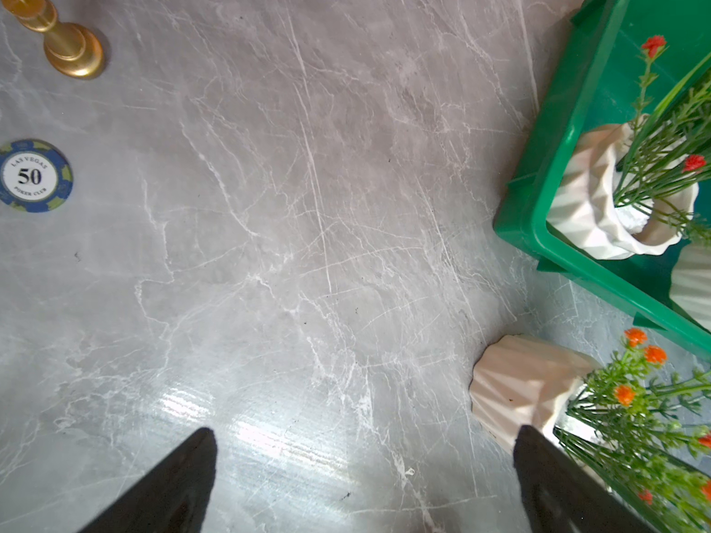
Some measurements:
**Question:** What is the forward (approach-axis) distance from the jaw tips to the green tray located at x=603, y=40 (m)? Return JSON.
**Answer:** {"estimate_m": 0.195}

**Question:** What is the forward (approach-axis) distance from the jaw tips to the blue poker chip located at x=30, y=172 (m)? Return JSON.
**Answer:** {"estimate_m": 0.127}

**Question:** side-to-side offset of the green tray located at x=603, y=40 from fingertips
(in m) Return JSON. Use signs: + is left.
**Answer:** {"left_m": -0.164}

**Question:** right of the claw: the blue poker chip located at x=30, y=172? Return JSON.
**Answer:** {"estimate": false}

